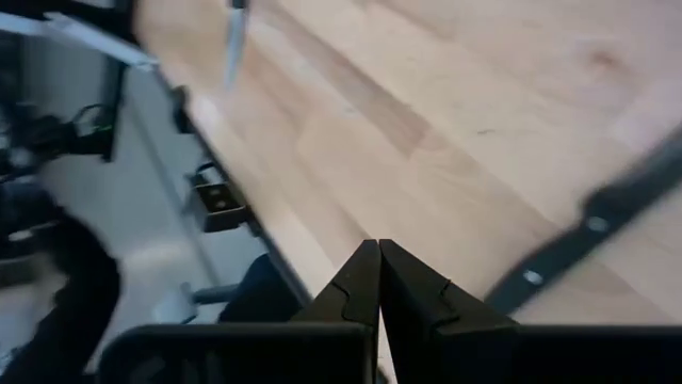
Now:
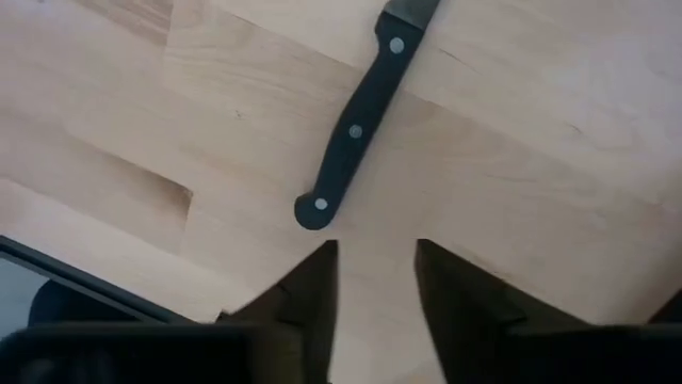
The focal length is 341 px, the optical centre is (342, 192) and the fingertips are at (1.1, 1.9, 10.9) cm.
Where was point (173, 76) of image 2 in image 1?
[407, 177]
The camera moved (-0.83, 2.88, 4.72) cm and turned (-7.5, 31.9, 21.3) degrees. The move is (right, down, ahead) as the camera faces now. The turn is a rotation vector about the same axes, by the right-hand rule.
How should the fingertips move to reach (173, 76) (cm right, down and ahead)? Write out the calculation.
In image 1: (407, 177)
Lens distortion: small
With the camera's turn undone = (407, 177) rotated by (7.5, -31.9, -21.3) degrees = (194, 143)
Disparity in y = 143 − 76 = 67 px
Pixels from centre = 143 − 192 = -49 px
Depth = (focal length × move down − pixels from centre × move ahead) ÷ disparity = (341 × 2.88 − (-49) × 4.72) ÷ 67 = (982.08 − (-231.28)) ÷ 67 = 1213.36 ÷ 67 = 18.1 cm
Right of the camera ≈ -9.1 cm
Down from the camera ≈ -6.3 cm
From the fingertips = (right, down, depth) − fingertips = (-9.1, -6.3, 18.1) − (1.1, 1.9, 10.9) = (-10.2, -8.2, 7.2) cm
Between the fingers? no
